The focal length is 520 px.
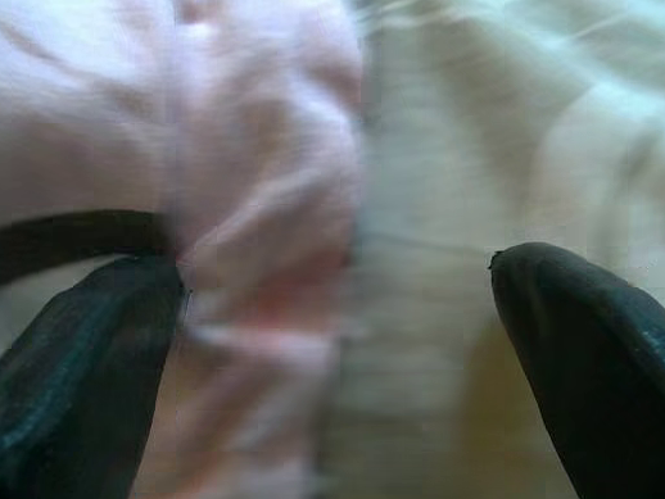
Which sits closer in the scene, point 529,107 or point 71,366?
point 71,366

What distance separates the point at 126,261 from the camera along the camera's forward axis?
90 mm

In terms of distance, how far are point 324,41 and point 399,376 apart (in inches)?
3.10

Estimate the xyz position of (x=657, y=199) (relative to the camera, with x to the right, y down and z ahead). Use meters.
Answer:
(0.074, -0.011, 0.115)

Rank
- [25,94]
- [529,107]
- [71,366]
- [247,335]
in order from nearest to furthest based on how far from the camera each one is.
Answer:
[71,366] → [25,94] → [247,335] → [529,107]

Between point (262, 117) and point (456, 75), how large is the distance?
0.061 m

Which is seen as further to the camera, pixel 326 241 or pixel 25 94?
pixel 326 241

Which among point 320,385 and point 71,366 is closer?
point 71,366

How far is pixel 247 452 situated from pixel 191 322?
31 mm

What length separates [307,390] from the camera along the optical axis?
110mm

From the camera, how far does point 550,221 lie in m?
0.120

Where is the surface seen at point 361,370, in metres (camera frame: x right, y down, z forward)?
(0.006, 0.028, 0.117)

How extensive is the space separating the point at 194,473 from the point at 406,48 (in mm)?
116

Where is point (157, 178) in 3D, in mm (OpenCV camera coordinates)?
(-34, -14, 99)

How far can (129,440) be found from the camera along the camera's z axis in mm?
76

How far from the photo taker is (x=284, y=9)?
0.373ft

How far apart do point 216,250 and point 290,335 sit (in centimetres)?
2.6

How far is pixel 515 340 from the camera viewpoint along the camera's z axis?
9.6cm

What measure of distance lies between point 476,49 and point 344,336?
0.085 meters

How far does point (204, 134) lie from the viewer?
0.103 meters

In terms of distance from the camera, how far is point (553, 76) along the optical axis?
134 mm

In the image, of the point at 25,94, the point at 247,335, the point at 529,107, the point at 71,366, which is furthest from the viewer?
the point at 529,107

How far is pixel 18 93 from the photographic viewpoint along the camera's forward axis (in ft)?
0.285
